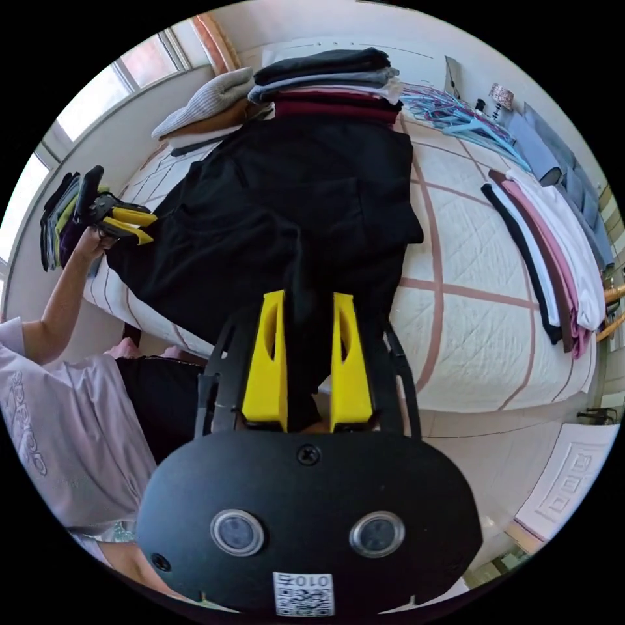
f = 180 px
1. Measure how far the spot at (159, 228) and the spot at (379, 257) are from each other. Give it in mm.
roughly 415 millimetres
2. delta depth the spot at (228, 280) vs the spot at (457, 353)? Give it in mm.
roughly 44 millimetres
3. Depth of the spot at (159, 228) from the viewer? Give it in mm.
roughly 267 millimetres
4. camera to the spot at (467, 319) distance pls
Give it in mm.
roughly 168 millimetres
